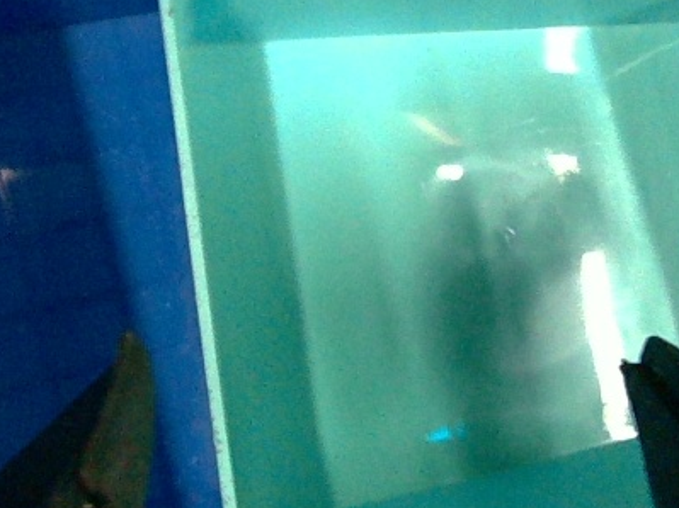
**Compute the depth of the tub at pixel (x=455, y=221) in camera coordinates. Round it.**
14 inches

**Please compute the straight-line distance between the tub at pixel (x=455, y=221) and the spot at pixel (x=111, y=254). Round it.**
6 inches

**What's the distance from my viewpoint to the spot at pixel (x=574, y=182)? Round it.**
14 inches

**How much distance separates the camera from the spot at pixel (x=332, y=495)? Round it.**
12 inches

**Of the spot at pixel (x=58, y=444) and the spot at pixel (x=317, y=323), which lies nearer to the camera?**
the spot at pixel (x=58, y=444)

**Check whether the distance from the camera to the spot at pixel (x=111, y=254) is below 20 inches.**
yes

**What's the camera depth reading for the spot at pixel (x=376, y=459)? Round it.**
13 inches

